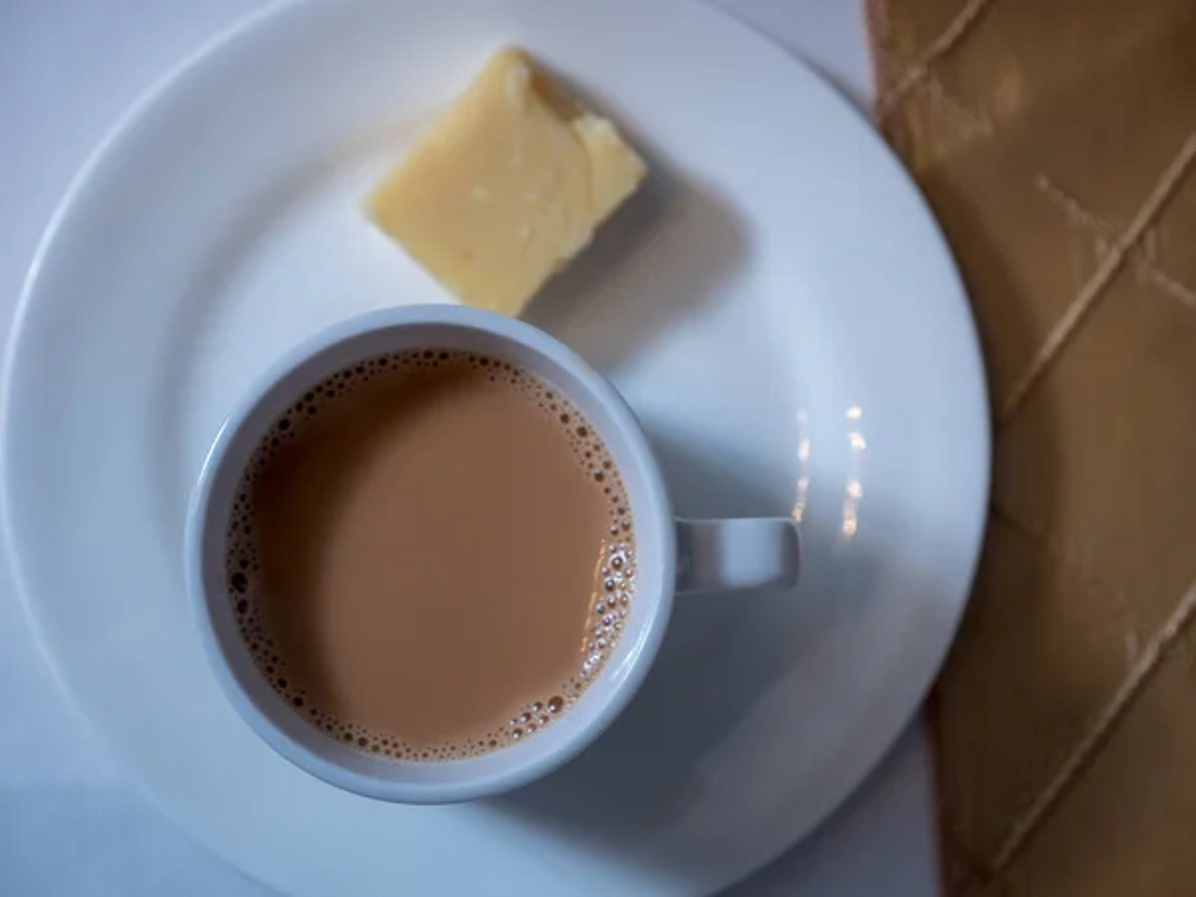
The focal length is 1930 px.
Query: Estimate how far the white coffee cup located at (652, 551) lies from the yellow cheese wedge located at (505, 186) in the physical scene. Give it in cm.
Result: Approximately 8.2 cm.
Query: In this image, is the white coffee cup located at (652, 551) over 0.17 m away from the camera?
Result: yes
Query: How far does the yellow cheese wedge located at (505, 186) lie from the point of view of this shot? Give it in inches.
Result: Close to 14.7 in.
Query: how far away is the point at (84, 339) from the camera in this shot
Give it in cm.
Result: 36.8 cm from the camera.
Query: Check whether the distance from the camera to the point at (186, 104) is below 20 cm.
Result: no
